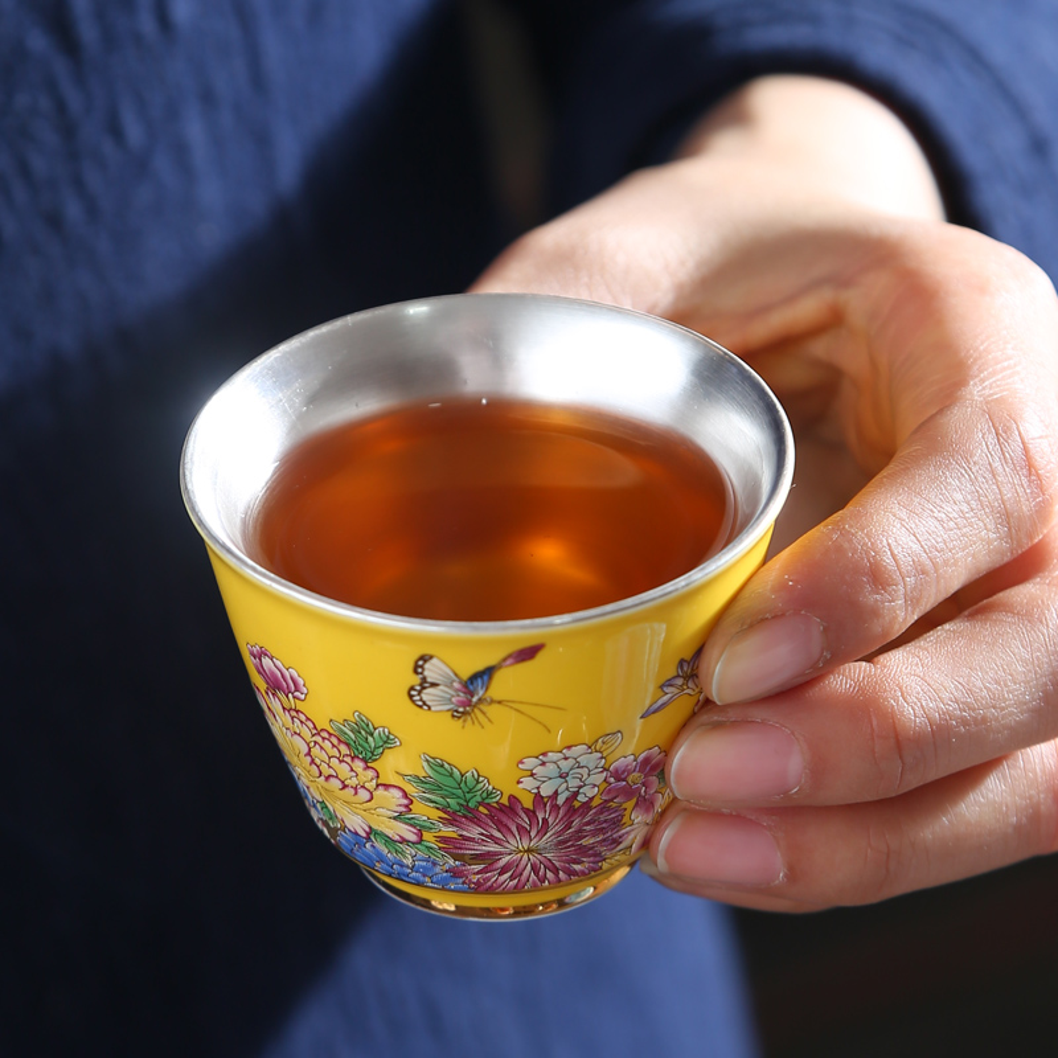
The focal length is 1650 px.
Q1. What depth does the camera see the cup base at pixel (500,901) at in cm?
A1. It's 19.6 cm away.

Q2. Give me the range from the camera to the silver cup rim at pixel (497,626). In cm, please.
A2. That's 16.3 cm.

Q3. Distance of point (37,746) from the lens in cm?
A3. Roughly 25.2 cm.

